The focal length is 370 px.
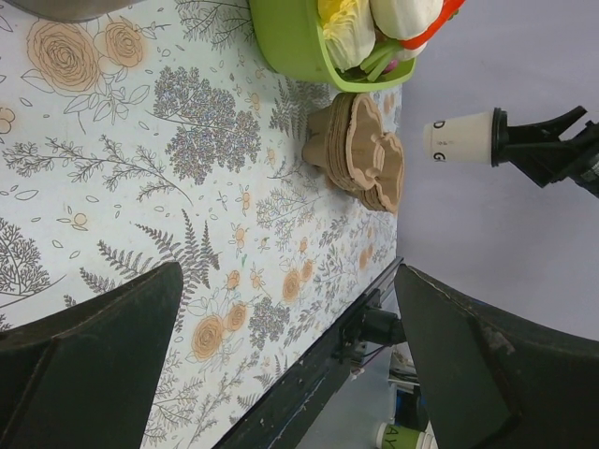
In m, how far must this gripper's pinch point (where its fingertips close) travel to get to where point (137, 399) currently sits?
0.069

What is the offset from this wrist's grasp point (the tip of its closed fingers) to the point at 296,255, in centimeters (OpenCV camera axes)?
(0.6, 1.7, 30.7)

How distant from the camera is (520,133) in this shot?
21.98 inches

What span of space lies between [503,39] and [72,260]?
0.844 meters

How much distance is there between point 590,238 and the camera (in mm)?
728

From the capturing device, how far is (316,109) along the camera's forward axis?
466 millimetres

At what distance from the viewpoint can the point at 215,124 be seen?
1.024 ft

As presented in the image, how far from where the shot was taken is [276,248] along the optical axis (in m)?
0.416

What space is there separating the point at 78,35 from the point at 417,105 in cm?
75.2

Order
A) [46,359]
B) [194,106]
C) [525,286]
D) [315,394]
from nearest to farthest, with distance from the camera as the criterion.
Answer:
1. [46,359]
2. [194,106]
3. [315,394]
4. [525,286]

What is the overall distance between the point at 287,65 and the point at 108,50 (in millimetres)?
164

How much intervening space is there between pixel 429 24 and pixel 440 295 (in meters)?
0.336

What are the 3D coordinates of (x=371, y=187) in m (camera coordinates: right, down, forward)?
(0.099, -0.051, 0.460)

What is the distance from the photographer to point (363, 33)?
0.363m

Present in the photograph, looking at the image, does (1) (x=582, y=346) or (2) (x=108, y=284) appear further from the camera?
(2) (x=108, y=284)

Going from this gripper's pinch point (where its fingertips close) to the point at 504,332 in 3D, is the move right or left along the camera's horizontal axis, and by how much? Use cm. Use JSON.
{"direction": "right", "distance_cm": 4.8}

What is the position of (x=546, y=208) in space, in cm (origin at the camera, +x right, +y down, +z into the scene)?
(52.6, -4.1, 75.2)

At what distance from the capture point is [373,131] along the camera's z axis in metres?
0.472

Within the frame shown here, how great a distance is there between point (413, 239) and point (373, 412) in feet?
1.385

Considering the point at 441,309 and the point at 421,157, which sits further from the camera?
the point at 421,157

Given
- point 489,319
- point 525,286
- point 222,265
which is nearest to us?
point 489,319

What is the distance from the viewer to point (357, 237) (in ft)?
2.097

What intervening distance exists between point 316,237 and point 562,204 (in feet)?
1.868

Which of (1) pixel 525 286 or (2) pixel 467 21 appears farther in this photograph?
(1) pixel 525 286

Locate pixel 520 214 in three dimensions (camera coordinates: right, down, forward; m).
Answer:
(0.489, -0.028, 0.777)

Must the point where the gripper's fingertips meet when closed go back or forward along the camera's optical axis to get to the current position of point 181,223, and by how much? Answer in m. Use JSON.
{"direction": "forward", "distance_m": 0.139}

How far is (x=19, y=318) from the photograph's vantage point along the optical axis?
196mm
